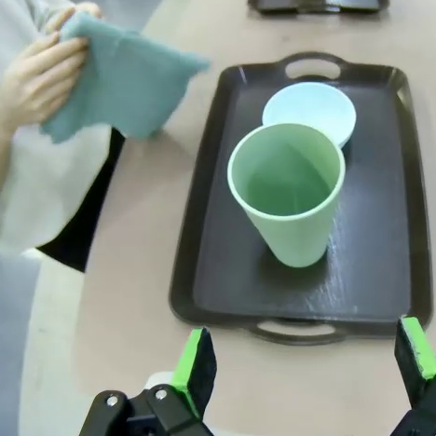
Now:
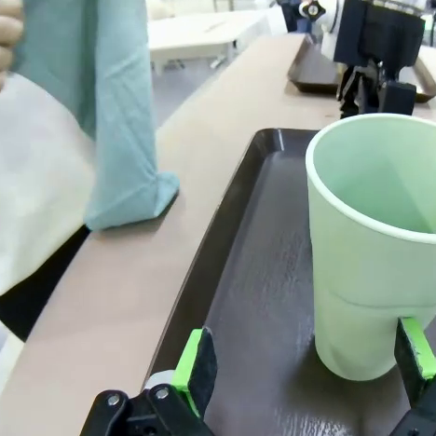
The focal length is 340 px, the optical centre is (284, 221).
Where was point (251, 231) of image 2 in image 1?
[225, 158]
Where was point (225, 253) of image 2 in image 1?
[209, 178]
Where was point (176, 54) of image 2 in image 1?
out of view
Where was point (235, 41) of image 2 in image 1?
out of view
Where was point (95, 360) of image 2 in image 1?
[136, 268]
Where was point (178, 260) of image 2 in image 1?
[178, 187]
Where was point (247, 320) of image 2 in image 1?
[228, 224]
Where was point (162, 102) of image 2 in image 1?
[139, 5]
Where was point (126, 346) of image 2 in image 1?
[154, 254]
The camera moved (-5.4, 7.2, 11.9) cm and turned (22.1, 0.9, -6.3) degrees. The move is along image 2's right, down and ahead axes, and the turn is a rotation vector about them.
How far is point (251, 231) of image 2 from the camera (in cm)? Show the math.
In image 1: (225, 158)
Lens distortion: small
With the camera's turn undone = (225, 158) rotated by (-22.1, -0.9, 6.3) degrees = (219, 284)
Disparity in y = 284 − 231 = 53 px
Pixels from centre = 284 − 221 = 63 px
Depth = (focal length × move down − pixels from centre × move ahead) / disparity = (340 × 7.2 − 63 × 11.9) / 53 = (2448 − 749.7) / 53 = 1698.3 / 53 = 32.0 cm
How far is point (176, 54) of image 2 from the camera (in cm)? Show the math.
In image 1: out of view, so can't triangulate
Estimated depth ≈ 104.3 cm
